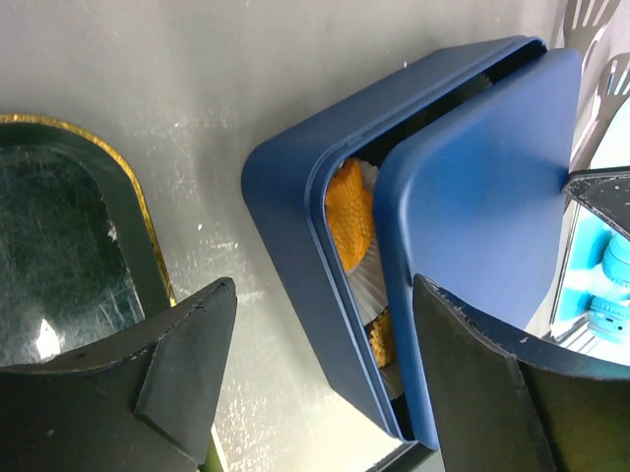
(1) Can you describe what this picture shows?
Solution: A dark gripper reaches toward a blue box with its lid ajar and orange and white items inside, on a speckled grey surface with a dark tray-like object to the left and fork-like utensils at the upper right.
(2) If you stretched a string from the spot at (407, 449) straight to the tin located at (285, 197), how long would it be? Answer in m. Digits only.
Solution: 0.319
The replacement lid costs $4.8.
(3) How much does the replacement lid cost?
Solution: It costs $4.8.
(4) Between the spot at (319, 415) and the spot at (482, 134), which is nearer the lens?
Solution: spot at (482, 134)
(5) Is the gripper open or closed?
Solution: The gripper is open, with a clear gap between its two dark fingers.
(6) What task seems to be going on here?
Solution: The gripper seems to be opening or closing the lid of a container.
